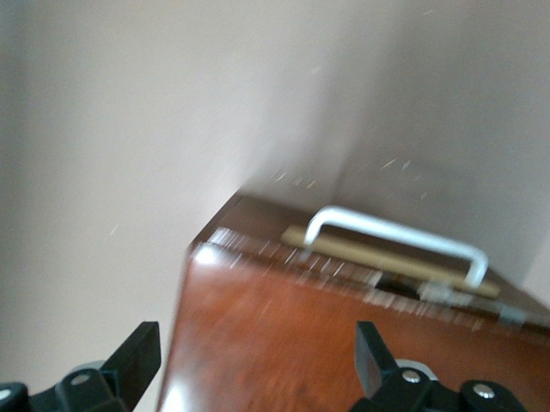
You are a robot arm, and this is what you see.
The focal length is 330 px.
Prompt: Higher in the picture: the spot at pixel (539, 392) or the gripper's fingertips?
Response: the gripper's fingertips

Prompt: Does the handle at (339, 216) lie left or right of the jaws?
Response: right

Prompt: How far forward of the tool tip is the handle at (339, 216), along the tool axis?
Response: 145 mm

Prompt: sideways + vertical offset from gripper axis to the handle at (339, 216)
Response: right: 66 mm; up: 43 mm

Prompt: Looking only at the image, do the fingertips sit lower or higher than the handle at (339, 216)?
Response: lower

